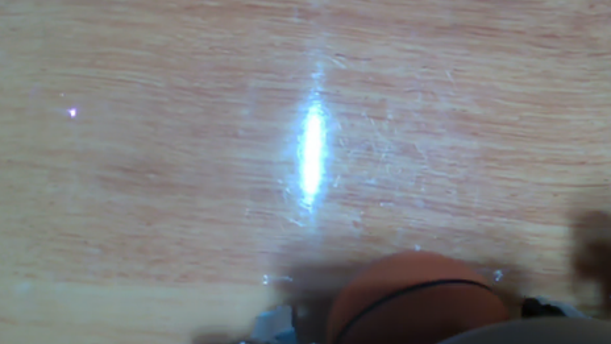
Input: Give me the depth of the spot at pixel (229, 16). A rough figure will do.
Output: 0.24 m.
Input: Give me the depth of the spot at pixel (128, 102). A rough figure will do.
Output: 0.23 m.
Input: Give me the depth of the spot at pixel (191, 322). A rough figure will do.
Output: 0.23 m.
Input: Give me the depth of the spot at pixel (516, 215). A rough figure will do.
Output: 0.23 m.
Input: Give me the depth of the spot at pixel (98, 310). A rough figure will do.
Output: 0.23 m.
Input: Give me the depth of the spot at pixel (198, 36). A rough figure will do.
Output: 0.24 m.
